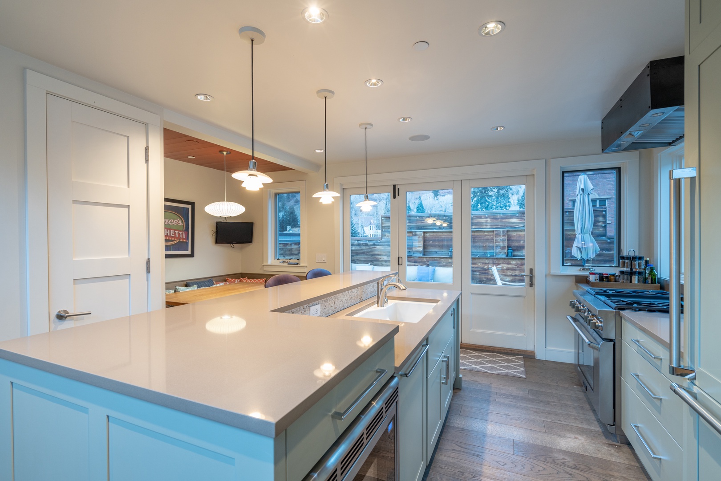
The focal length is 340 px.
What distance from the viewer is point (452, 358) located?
8.83ft

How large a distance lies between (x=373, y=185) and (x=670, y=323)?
3657 mm

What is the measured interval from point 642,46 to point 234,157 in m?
4.10

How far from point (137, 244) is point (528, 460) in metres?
2.99

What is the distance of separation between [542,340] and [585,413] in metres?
1.23

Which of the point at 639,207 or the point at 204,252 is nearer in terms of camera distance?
the point at 639,207

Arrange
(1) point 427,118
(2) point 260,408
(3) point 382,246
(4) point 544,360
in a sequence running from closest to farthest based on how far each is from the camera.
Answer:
(2) point 260,408, (1) point 427,118, (4) point 544,360, (3) point 382,246

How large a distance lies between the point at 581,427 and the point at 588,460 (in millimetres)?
406

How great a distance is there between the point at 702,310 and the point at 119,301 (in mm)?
3109

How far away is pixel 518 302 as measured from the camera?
3979 mm

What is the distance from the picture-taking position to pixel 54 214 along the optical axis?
2.05 meters

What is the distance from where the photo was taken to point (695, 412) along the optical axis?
1.12 metres

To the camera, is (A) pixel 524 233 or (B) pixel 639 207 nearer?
(B) pixel 639 207

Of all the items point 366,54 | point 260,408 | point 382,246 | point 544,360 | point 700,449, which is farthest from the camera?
point 382,246

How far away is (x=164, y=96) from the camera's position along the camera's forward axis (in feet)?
8.17

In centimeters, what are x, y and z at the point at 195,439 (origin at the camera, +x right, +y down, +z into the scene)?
(-34, 41, 70)

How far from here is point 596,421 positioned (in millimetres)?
2473

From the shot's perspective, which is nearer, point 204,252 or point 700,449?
point 700,449

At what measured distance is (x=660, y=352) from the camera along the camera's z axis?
1671mm

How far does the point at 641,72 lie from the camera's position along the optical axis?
6.86 ft

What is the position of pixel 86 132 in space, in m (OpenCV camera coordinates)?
(-1.78, -0.70, 2.21)

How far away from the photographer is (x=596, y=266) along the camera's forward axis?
3602mm

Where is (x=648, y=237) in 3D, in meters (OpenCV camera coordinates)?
(2.79, -0.03, 3.29)
